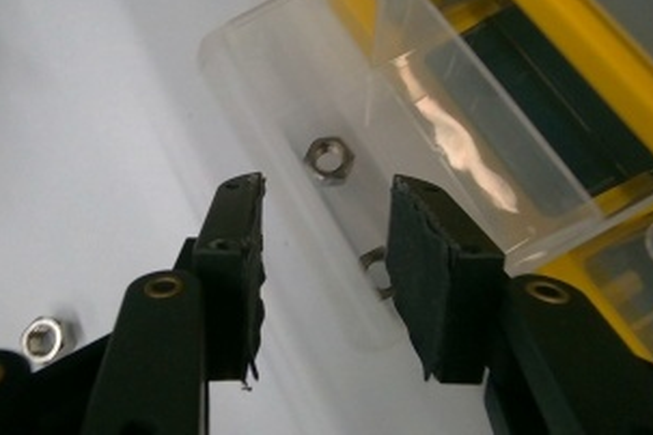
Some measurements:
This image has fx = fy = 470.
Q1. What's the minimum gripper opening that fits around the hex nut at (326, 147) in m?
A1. 0.021 m

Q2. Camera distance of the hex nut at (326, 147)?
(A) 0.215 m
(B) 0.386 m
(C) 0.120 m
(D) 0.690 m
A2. (A) 0.215 m

